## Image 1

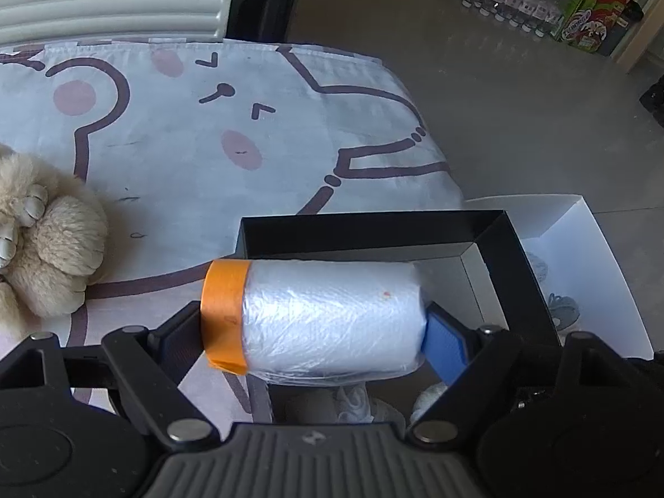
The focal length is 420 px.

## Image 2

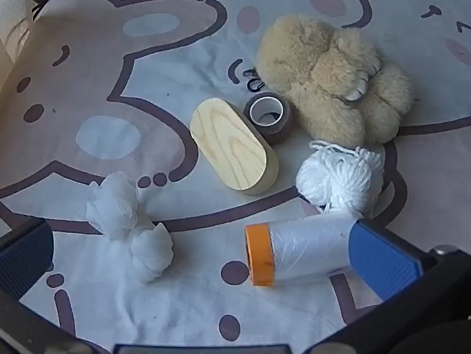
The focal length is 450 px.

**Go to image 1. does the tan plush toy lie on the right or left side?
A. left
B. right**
A

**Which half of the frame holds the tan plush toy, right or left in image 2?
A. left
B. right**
B

